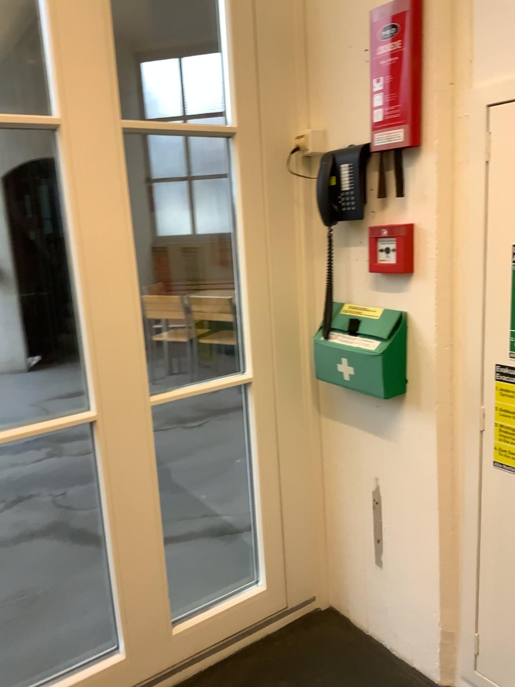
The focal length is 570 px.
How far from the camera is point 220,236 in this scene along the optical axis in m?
2.30

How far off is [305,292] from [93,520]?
174cm

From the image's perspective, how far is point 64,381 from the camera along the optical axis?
4.19m

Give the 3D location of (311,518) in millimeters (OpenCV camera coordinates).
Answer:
(199, 659, 2078)

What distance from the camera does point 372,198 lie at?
1651 mm

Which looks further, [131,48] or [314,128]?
[131,48]

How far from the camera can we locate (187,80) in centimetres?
242

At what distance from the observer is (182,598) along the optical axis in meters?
2.22

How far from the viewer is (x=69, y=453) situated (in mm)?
3797

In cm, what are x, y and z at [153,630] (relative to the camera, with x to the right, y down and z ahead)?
(-33, 93, 180)

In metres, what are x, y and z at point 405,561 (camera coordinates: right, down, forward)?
(0.47, 0.70, 1.80)

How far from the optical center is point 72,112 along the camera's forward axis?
145 centimetres

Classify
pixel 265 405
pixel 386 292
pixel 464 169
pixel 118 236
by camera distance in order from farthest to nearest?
1. pixel 265 405
2. pixel 386 292
3. pixel 118 236
4. pixel 464 169

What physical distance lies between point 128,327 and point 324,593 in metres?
1.26

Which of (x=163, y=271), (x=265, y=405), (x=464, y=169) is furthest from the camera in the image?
(x=163, y=271)

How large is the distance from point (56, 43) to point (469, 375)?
4.48 feet

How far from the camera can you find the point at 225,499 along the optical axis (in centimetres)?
287

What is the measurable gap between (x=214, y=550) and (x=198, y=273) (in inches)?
50.7

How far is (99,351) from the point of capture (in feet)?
5.21

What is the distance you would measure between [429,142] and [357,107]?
304 millimetres

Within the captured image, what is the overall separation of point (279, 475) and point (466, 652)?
77cm

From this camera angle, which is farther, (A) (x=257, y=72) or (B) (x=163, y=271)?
(B) (x=163, y=271)

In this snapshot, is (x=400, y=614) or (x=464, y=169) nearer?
(x=464, y=169)
